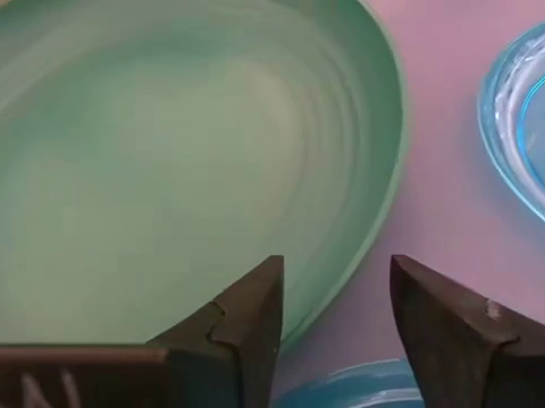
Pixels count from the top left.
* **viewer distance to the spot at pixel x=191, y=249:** 0.147 meters.
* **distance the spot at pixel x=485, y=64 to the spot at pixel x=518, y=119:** 0.041 meters.
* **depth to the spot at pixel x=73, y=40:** 0.209 meters.
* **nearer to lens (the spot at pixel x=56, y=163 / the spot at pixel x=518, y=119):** The spot at pixel x=518, y=119.
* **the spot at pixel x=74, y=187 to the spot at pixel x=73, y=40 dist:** 0.090 meters.
